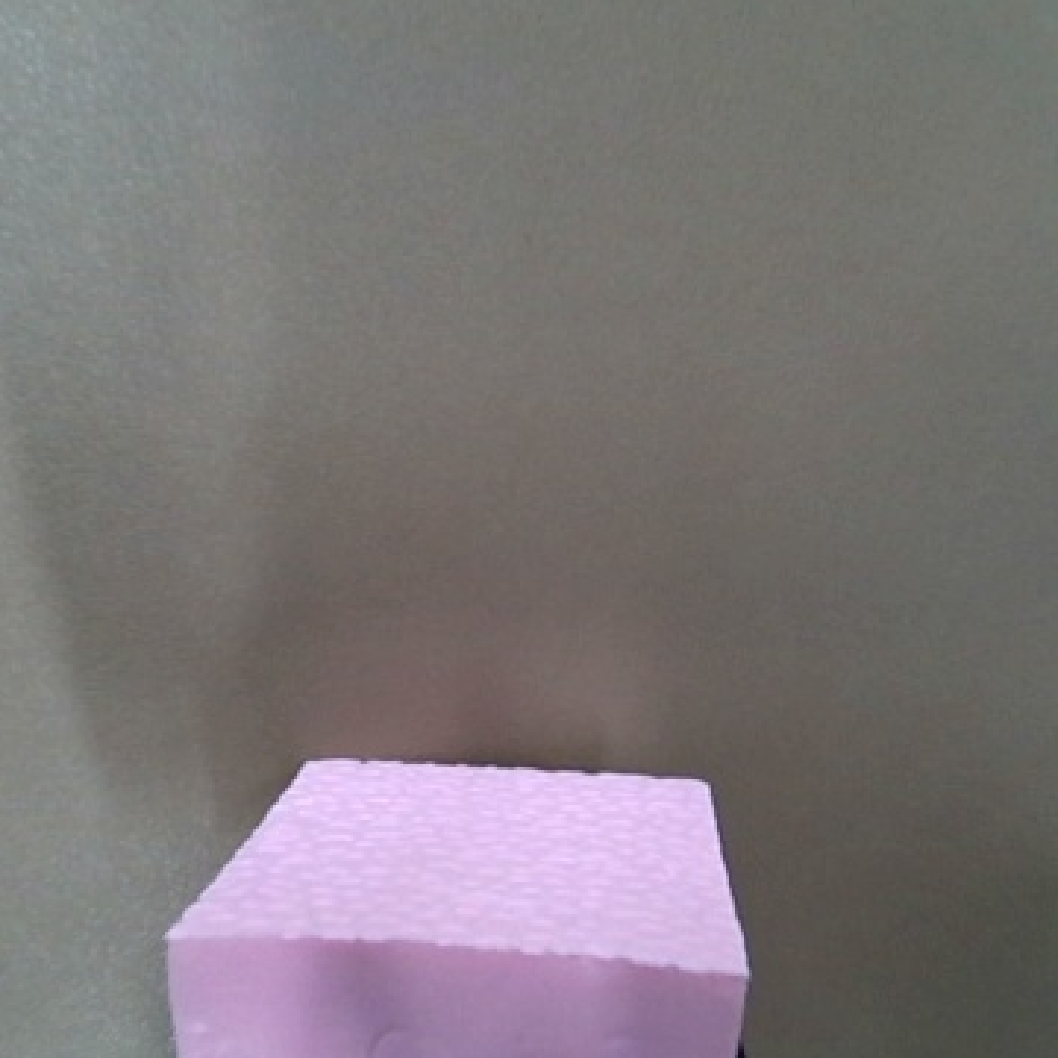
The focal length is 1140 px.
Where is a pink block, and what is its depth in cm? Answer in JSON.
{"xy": [462, 983], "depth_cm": 11.3}
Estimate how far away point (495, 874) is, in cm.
13.0
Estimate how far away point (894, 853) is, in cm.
18.7
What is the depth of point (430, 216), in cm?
15.6
